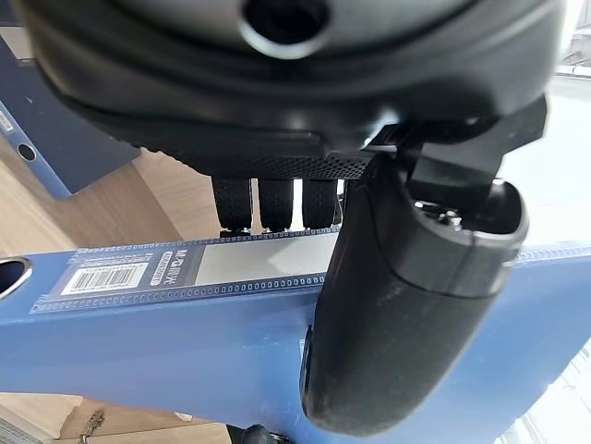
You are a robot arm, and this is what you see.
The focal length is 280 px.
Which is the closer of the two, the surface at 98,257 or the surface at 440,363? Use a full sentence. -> From the camera's viewpoint, the closer of the surface at 98,257 and the surface at 440,363 is the surface at 440,363.
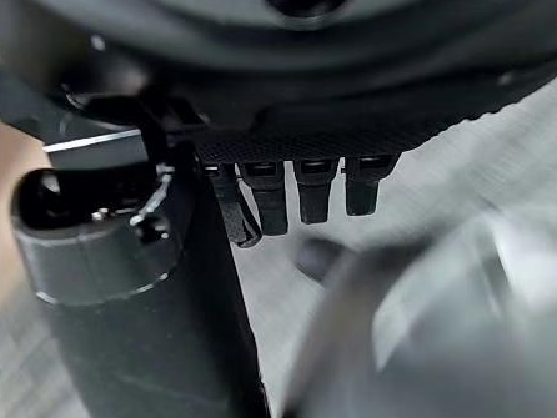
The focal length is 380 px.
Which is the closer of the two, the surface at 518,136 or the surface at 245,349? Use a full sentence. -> From the camera's viewpoint, the closer of the surface at 518,136 and the surface at 245,349 is the surface at 245,349.
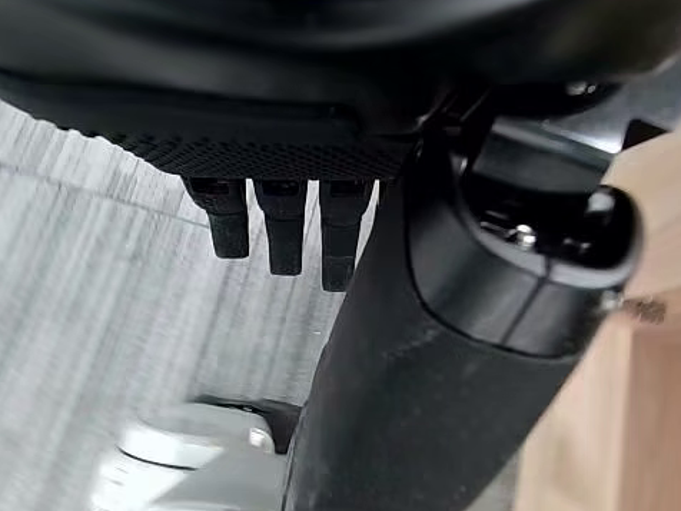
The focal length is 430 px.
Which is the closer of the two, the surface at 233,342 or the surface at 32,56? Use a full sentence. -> From the camera's viewpoint, the closer of the surface at 233,342 and the surface at 32,56 is the surface at 32,56.
